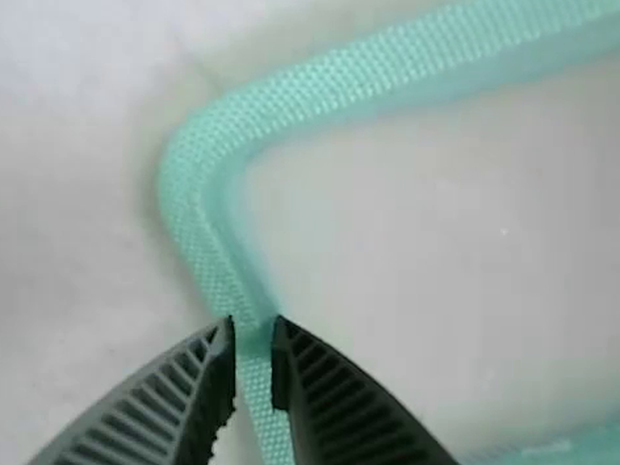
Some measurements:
(1) So how far is pixel x=288, y=308 from pixel x=252, y=254 (cm)? Reply in plain English.
Solution: distance from pixel x=288, y=308 to pixel x=252, y=254 is roughly 1.7 centimetres
(2) Compute the depth of pixel x=260, y=378 in camera coordinates. Give it in cm. Reply in plain English.
Solution: In camera coordinates, pixel x=260, y=378 has a depth of 14.4 centimetres.
(3) depth of pixel x=288, y=308
Give it in cm. Reply in plain English.
Solution: In this image, the depth of pixel x=288, y=308 is roughly 14.5 centimetres.
(4) Find the distance between pixel x=252, y=254 and the camera. Give it in cm. Reply in plain English.
Solution: In this image, the depth of pixel x=252, y=254 is roughly 13.7 centimetres.
(5) Pixel x=96, y=357 — depth (cm)? Reply in plain English.
Solution: Pixel x=96, y=357 sits 14.9 centimetres from the camera.
